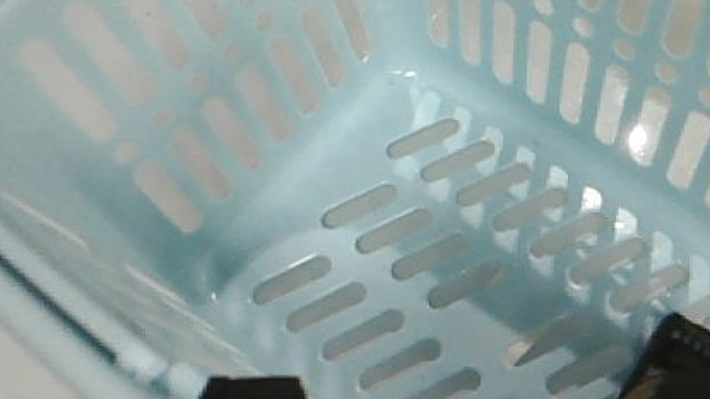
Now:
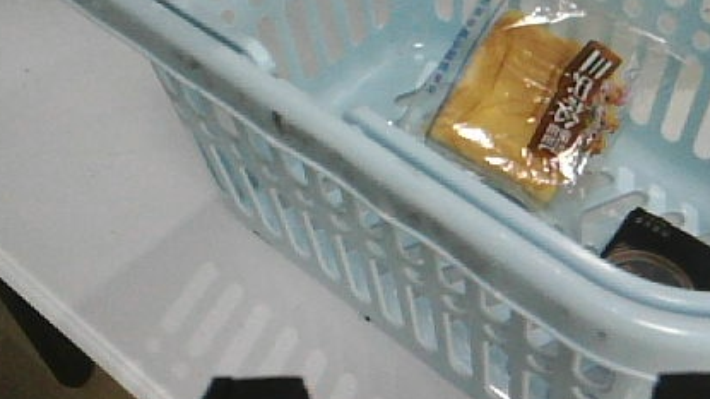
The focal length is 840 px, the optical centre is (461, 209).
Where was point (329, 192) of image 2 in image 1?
hidden
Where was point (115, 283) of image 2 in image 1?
out of view
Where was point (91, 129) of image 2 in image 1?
hidden
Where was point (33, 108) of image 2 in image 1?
out of view
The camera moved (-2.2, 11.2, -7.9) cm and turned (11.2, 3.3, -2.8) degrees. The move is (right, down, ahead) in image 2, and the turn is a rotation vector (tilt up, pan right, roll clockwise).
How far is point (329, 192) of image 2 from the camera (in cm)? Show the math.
Match in image 1: hidden, so can't triangulate
Depth ≈ 33.0 cm
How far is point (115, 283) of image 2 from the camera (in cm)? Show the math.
Match in image 1: out of view, so can't triangulate
Depth ≈ 42.1 cm
